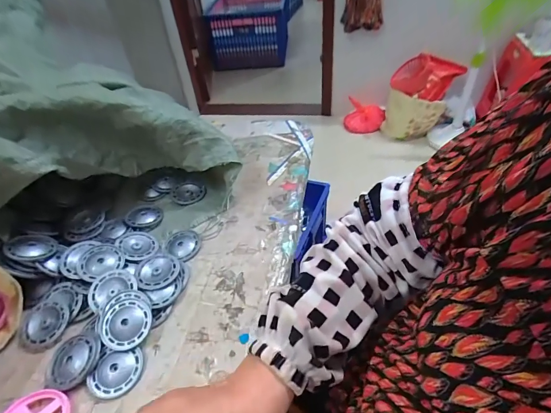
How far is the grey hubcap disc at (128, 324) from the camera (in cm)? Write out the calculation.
Edges: (97, 324), (151, 324)
Real size ≈ 6.2 cm
Size in pixels = 151 − 97 = 54 px
Focal length ≈ 330 px
Distance from the camera = focal length × real size ÷ size in pixels = 330 × 6.2 ÷ 54 = 37.9 cm
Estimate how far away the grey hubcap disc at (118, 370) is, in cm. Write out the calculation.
Edges: (139, 347), (97, 397)
Real size ≈ 7.0 cm
Size in pixels = √((139 − 97)² + (397 − 347)²) = 65 px
Distance from the camera = focal length × real size ÷ size in pixels = 330 × 7.0 ÷ 65 = 35.5 cm
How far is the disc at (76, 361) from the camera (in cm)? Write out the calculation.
Edges: (94, 332), (48, 387)
Real size ≈ 7.9 cm
Size in pixels = √((94 − 48)² + (387 − 332)²) = 72 px
Distance from the camera = focal length × real size ÷ size in pixels = 330 × 7.9 ÷ 72 = 36.2 cm
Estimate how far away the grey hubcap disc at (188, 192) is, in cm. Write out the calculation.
Edges: (172, 197), (206, 188)
Real size ≈ 6.0 cm
Size in pixels = √((206 − 172)² + (197 − 188)²) = 35 px
Distance from the camera = focal length × real size ÷ size in pixels = 330 × 6.0 ÷ 35 = 56.6 cm
